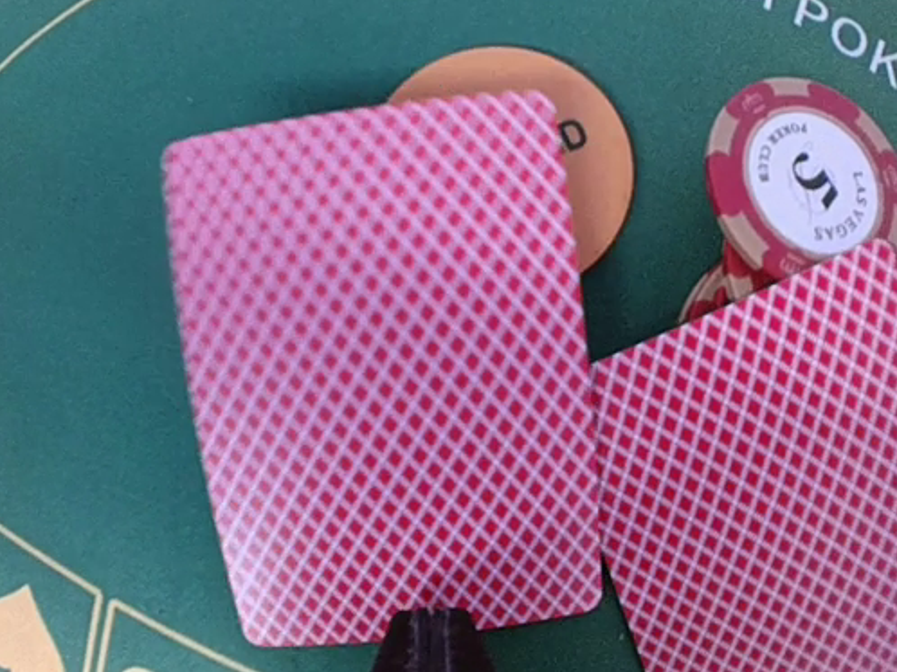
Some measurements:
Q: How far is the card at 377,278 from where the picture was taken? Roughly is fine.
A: ~4 inches
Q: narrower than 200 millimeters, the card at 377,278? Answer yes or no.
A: yes
